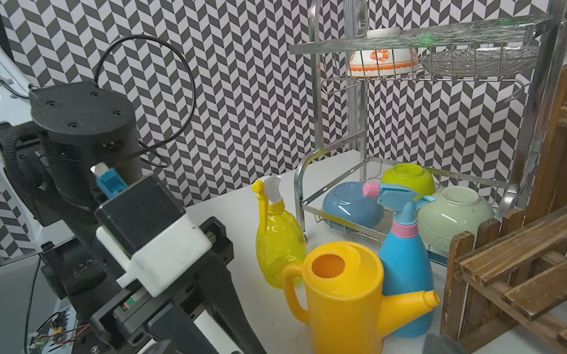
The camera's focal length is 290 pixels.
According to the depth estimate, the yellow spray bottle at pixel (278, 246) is 17.6 inches from the camera.
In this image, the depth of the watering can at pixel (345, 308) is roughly 12.2 inches.
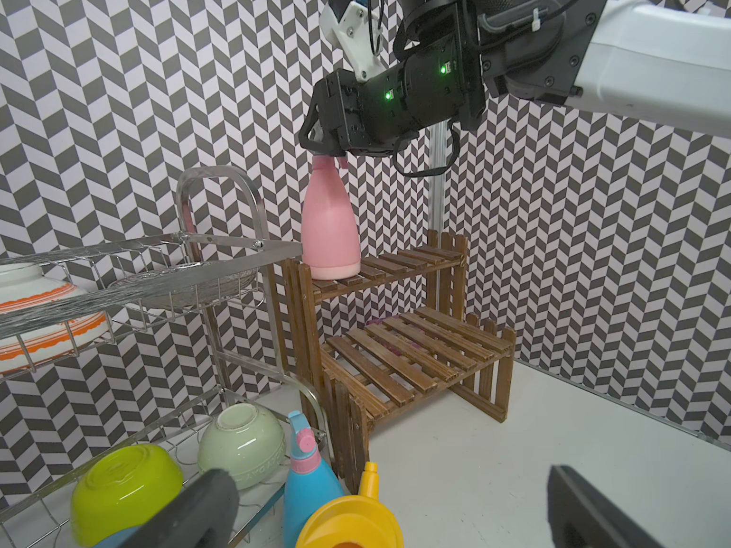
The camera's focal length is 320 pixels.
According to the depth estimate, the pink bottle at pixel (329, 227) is 15.5 inches from the camera.
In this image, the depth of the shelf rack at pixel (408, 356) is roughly 18.1 inches.
